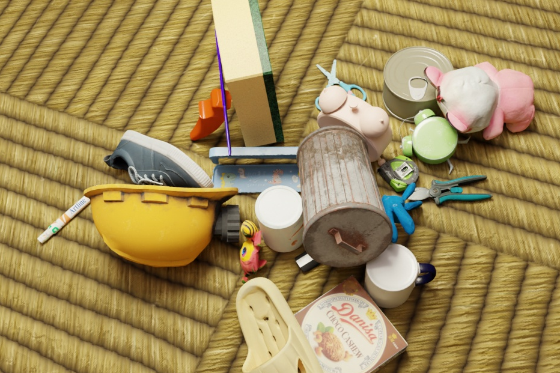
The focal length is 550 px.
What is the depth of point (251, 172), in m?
0.978
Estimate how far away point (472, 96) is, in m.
0.930
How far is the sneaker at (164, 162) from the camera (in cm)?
101.6
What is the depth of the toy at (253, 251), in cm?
93.6
